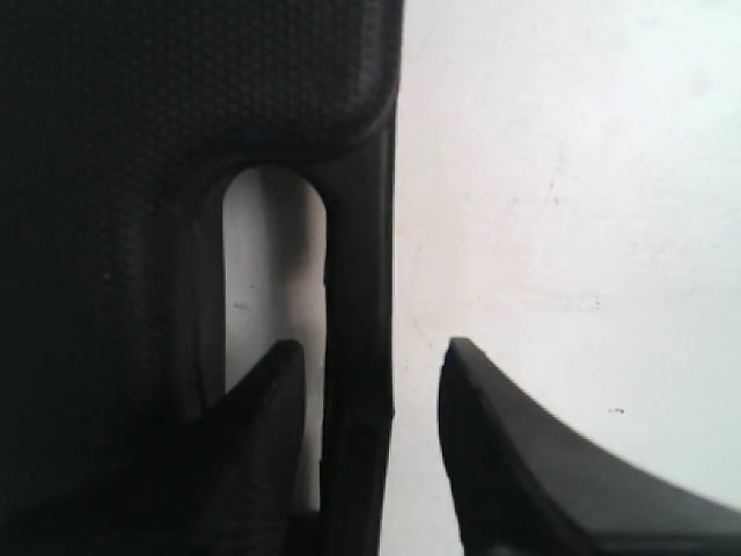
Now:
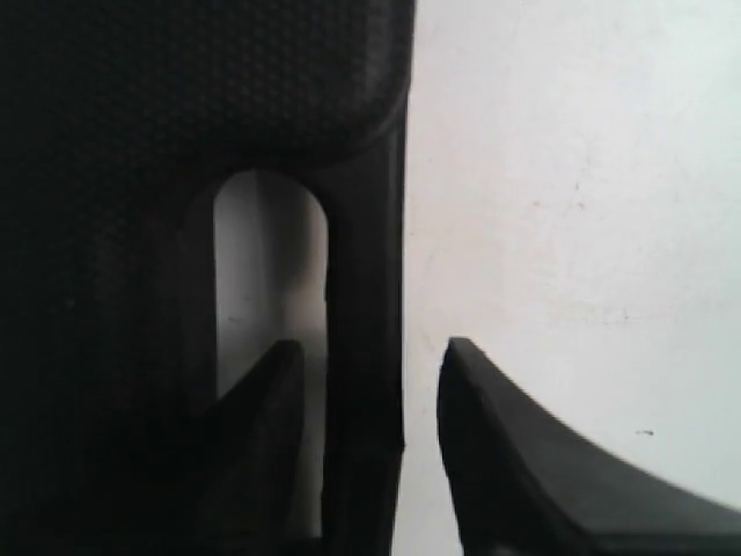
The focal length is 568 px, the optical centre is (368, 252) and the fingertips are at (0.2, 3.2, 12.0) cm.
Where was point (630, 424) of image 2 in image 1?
[602, 403]
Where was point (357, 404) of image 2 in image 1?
[352, 374]
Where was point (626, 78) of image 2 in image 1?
[595, 84]
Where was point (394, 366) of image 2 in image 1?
[385, 344]
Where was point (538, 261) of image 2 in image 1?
[517, 252]
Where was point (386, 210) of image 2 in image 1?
[377, 199]
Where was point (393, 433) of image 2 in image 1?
[384, 403]
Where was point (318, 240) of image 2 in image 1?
[317, 231]
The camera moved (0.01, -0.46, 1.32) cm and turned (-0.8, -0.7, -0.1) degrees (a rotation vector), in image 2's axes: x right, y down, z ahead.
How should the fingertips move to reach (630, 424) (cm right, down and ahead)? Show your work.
In image 1: (602, 403)
Lens distortion: small
Corrected for the turn = (602, 403) rotated by (0.8, 0.7, 0.1) degrees = (609, 396)
Parallax in y = 396 − 424 = -28 px
Pixels from centre = 396 − 252 = 144 px
Depth = (focal length × move down − pixels from centre × move ahead) ÷ parallax = (568 × (-0.46) − 144 × 1.32) ÷ (-28) = (-261.28 − 190.08) ÷ (-28) = -451.36 ÷ (-28) = 16.1 cm
Right of the camera = (x − centre x) × depth ÷ focal length = (630 − 368) × 16.1 ÷ 568 = 7.4 cm
Down from the camera = (y − centre y) × depth ÷ focal length = (424 − 252) × 16.1 ÷ 568 = 4.9 cm
From the fingertips = (right, down, depth) − fingertips = (7.4, 4.9, 16.1) − (0.2, 3.2, 12.0) = (7.2, 1.7, 4.1) cm
Between the fingers? no
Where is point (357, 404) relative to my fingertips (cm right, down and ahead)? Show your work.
In image 1: (352, 374)
Lens distortion: small
Corrected for the turn = (352, 374) rotated by (0.8, 0.7, 0.1) degrees = (359, 366)
Parallax in y = 366 − 404 = -38 px
Pixels from centre = 366 − 252 = 114 px
Depth = (focal length × move down − pixels from centre × move ahead) ÷ parallax = (568 × (-0.46) − 114 × 1.32) ÷ (-38) = (-261.28 − 150.48) ÷ (-38) = -411.76 ÷ (-38) = 10.8 cm
Right of the camera = (x − centre x) × depth ÷ focal length = (357 − 368) × 10.8 ÷ 568 = -0.2 cm
Down from the camera = (y − centre y) × depth ÷ focal length = (404 − 252) × 10.8 ÷ 568 = 2.9 cm
From the fingertips = (right, down, depth) − fingertips = (-0.2, 2.9, 10.8) − (0.2, 3.2, 12.0) = (-0.4, -0.3, -1.2) cm
Between the fingers? yes
